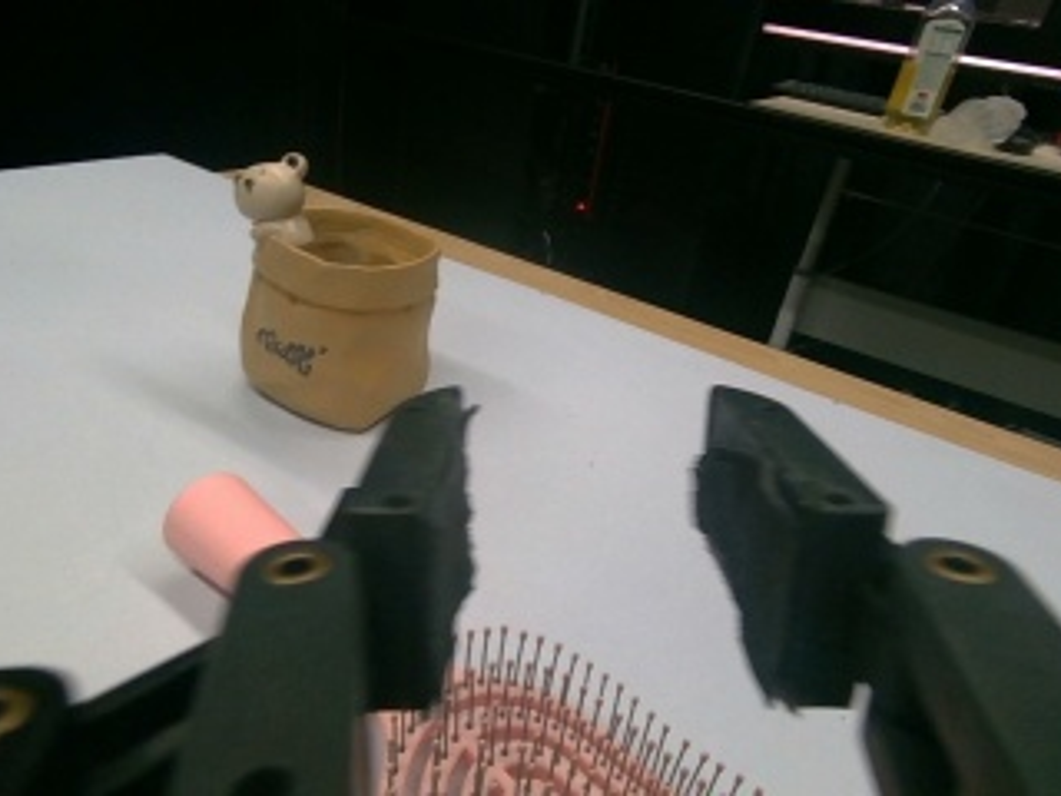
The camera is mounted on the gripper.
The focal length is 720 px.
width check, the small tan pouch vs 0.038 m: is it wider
yes
